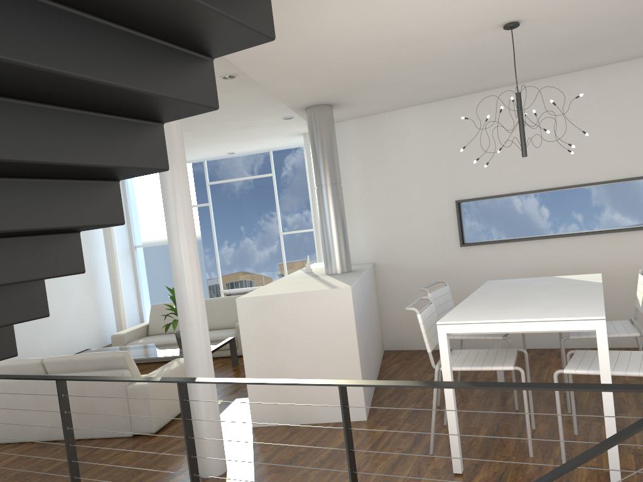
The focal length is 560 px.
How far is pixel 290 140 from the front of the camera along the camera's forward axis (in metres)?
7.27

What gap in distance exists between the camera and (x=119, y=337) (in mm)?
6049

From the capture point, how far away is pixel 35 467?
3352mm

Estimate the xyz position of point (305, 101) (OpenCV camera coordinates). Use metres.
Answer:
(-0.12, -1.18, 4.26)

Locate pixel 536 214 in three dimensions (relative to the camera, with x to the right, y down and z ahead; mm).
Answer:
(1802, -340, 4664)

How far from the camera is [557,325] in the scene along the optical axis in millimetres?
2348

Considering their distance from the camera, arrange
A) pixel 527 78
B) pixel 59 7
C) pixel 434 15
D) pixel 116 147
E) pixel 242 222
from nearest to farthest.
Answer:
pixel 59 7 → pixel 116 147 → pixel 434 15 → pixel 527 78 → pixel 242 222

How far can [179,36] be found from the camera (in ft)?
5.30

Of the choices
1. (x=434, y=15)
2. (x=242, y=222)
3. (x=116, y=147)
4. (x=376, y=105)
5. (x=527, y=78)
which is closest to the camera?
(x=116, y=147)

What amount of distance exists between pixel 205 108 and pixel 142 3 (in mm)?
482

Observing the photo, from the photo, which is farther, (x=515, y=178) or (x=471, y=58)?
(x=515, y=178)

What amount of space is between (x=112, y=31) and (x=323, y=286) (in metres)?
2.40

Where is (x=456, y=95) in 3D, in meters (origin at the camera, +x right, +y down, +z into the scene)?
(1.14, -1.35, 4.71)

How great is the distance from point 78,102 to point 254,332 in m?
2.21

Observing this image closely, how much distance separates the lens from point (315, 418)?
353 cm

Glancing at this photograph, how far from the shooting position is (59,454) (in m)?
3.54

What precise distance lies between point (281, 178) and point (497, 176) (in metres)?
3.92

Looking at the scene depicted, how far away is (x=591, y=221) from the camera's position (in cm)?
449

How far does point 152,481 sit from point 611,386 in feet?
7.81

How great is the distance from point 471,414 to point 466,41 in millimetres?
2208

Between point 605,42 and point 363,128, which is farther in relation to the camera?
point 363,128

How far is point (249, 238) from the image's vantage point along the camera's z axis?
8139mm

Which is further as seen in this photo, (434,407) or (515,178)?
(515,178)
